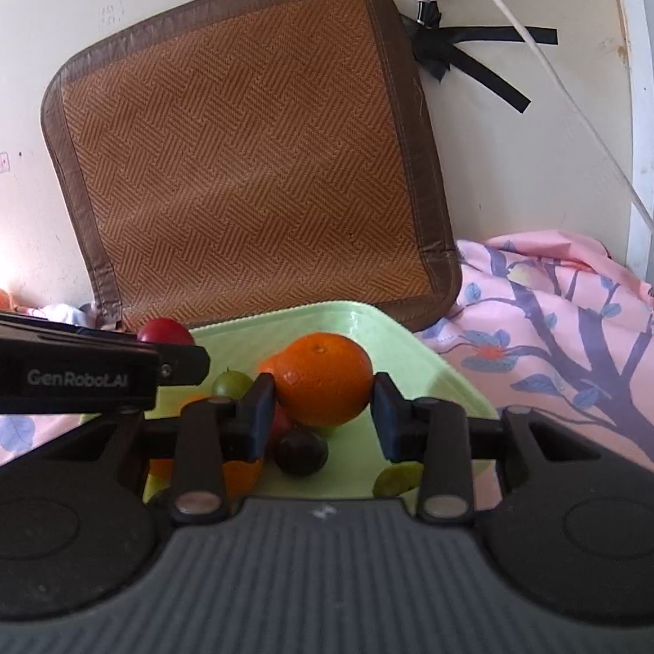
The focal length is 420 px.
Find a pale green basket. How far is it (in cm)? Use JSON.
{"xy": [238, 345], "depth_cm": 26.0}
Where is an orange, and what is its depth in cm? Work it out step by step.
Pixel: (323, 375)
Edge pixels: (281, 405), (366, 353)
Span in pixels = sqrt((366 - 281)^2 + (405 - 353)^2) = 100 px
Actual span ≈ 3.2 cm
Depth = focal length * actual span / span in pixels = 420 * 3.2 / 100 = 13.4 cm
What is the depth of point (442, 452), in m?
0.073
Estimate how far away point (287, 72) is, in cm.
34.1
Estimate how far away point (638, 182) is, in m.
0.372
